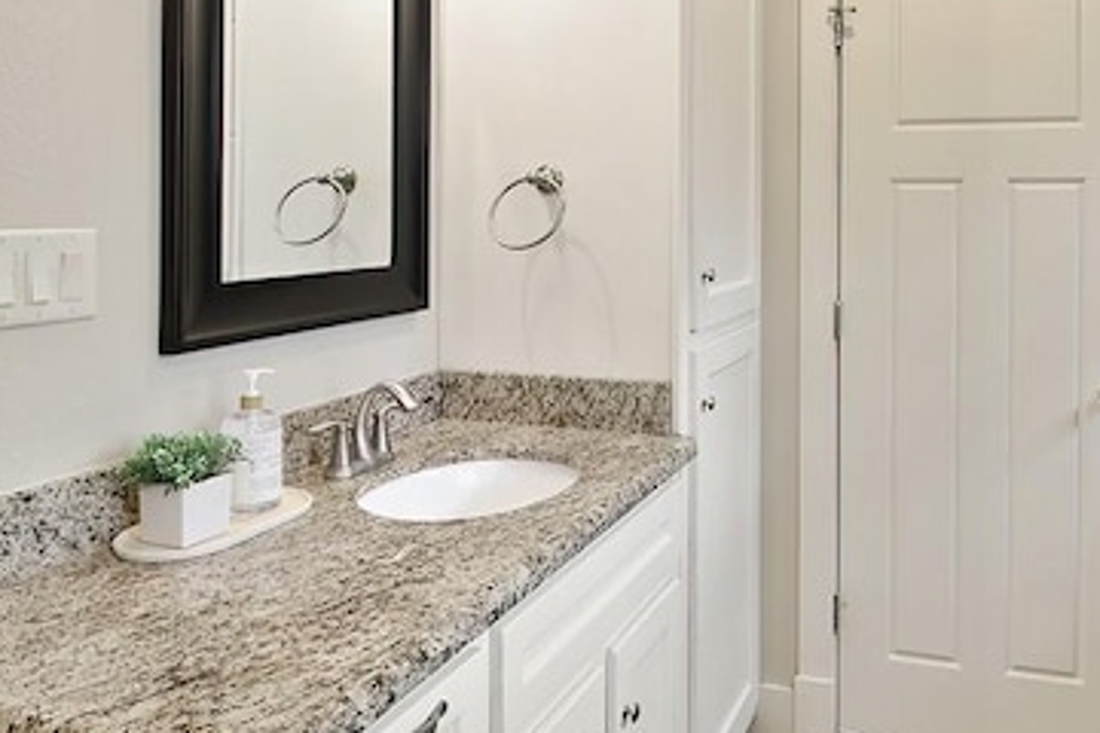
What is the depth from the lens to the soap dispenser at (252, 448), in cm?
160.3
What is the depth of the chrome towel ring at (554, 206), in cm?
223.6
